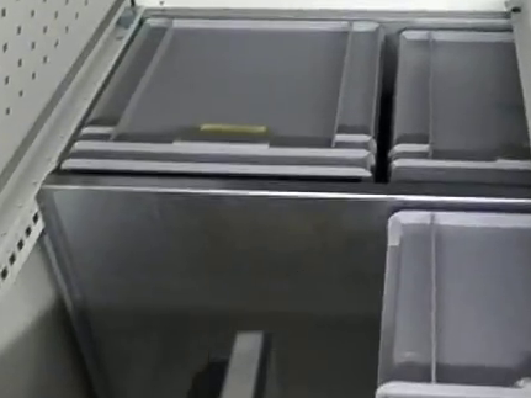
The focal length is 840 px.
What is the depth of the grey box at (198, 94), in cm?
119.1
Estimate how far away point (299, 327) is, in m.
1.15
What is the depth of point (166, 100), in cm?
117.9
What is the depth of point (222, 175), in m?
1.04
